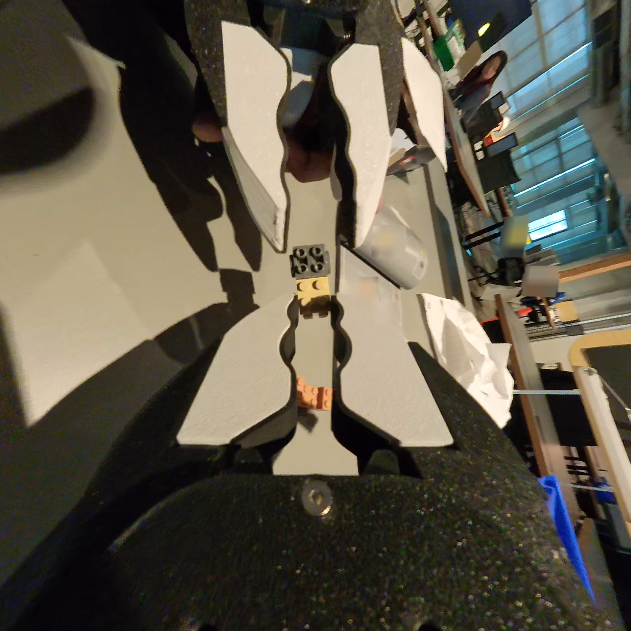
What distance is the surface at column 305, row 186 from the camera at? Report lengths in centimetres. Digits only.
27.1

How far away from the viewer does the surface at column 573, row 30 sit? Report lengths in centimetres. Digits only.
480.8

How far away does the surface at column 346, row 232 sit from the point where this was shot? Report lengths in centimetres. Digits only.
14.1

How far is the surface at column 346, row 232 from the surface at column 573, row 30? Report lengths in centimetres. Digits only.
836.5

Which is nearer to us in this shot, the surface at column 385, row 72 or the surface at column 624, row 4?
surface at column 385, row 72

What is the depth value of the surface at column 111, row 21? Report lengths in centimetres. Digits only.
16.5

